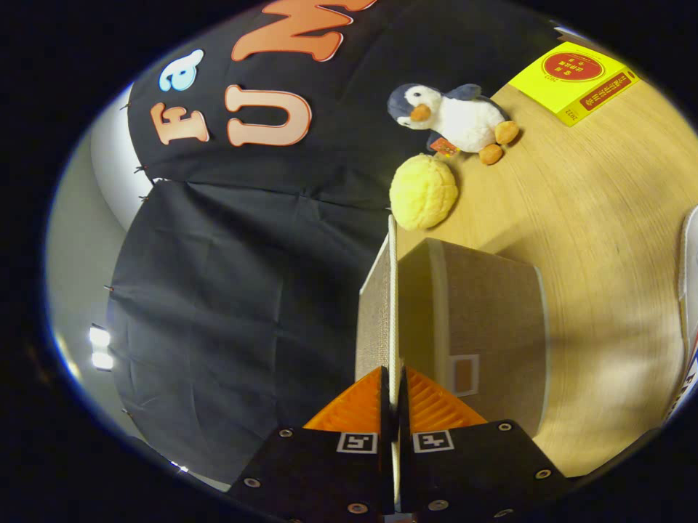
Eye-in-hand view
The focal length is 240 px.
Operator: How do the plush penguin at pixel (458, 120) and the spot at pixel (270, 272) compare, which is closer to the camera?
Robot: The plush penguin at pixel (458, 120)
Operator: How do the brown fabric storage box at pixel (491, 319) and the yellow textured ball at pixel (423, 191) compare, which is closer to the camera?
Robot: The brown fabric storage box
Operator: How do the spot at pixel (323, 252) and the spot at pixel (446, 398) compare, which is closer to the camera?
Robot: The spot at pixel (446, 398)
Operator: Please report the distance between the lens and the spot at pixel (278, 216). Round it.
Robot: 40 inches
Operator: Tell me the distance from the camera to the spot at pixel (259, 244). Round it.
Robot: 39 inches
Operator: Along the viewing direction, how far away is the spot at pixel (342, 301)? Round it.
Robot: 39 inches
